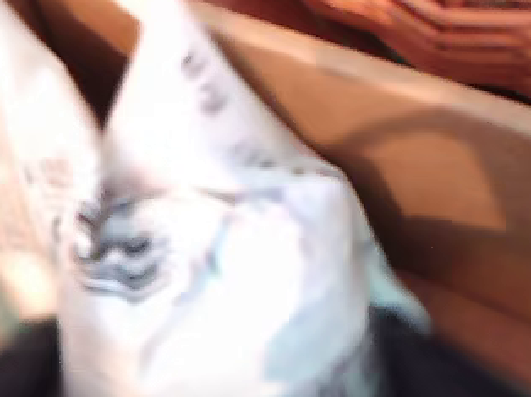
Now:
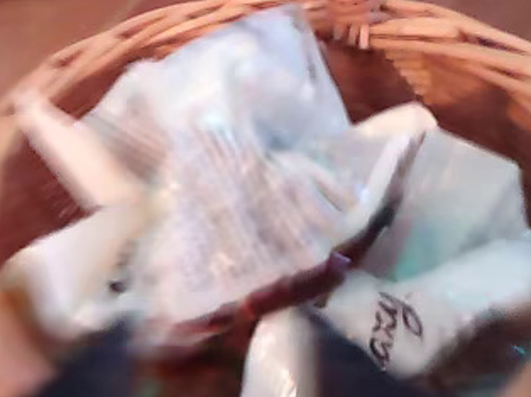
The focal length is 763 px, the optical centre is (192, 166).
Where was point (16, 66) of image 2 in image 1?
out of view
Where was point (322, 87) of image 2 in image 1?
out of view
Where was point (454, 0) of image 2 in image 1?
out of view
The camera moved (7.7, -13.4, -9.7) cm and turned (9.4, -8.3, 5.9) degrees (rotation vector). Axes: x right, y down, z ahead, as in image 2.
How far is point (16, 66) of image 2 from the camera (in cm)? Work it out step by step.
Same point in image 1: out of view, so can't triangulate
Estimated depth ≈ 49.1 cm
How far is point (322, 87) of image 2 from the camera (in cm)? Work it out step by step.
Same point in image 1: out of view, so can't triangulate
Estimated depth ≈ 21.9 cm
